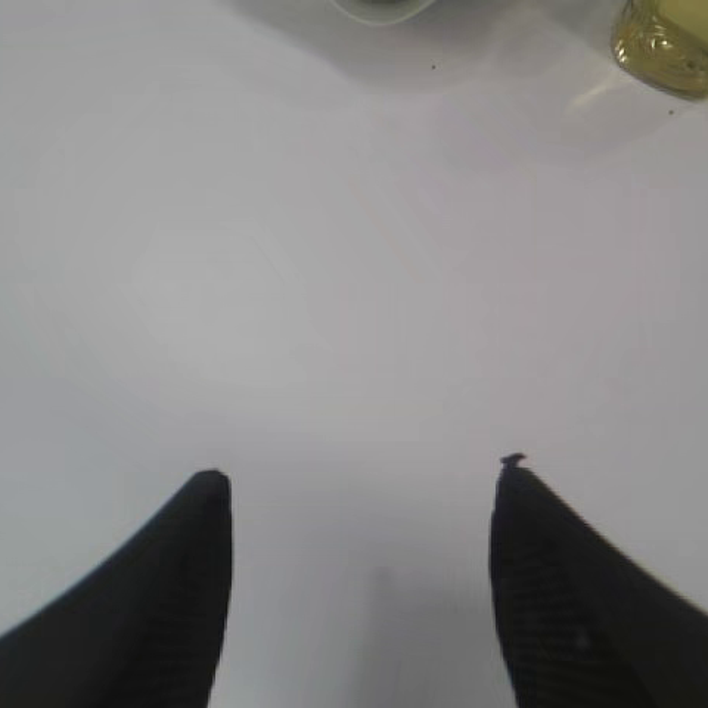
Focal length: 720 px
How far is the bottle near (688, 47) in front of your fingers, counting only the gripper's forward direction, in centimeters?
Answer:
About 25.2cm, forward only.
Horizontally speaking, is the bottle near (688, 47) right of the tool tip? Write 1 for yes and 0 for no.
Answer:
1
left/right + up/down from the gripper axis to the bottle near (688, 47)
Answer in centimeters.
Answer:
It's 14.8cm right and 7.3cm up.
